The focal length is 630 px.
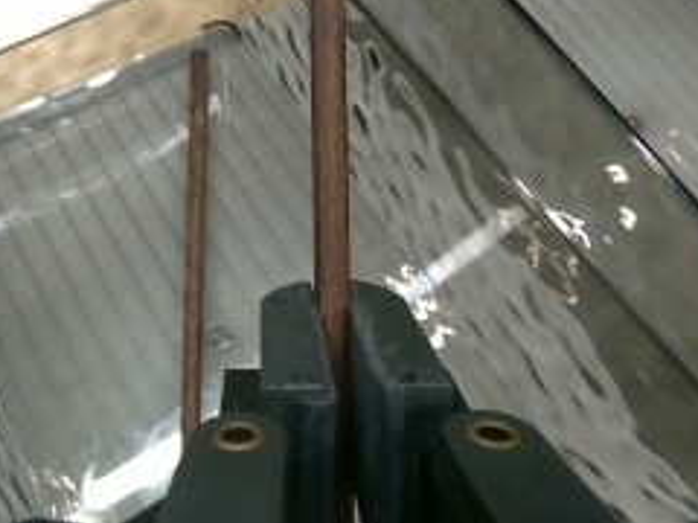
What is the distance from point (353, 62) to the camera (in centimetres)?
20.4

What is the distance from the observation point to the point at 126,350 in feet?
0.668

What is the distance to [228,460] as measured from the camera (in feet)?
0.216

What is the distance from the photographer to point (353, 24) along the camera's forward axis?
19.2cm

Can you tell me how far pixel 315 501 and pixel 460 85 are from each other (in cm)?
17.8

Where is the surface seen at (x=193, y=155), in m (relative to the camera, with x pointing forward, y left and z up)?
(0.233, 0.059, 0.040)

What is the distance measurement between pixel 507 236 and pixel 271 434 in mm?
120

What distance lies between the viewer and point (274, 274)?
8.75 inches

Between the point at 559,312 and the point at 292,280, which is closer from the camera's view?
the point at 559,312

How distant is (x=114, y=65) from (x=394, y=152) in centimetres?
12.9

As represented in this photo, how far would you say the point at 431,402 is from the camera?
7.7 centimetres

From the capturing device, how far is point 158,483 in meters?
0.186

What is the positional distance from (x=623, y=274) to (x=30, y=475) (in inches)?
7.43

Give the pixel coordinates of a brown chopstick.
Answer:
(330, 161)

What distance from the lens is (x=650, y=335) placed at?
15.0cm

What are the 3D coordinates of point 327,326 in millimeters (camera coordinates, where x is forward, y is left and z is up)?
(98, 4, -10)

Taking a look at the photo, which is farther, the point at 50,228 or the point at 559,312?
the point at 50,228

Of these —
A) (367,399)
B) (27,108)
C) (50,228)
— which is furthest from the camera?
(27,108)
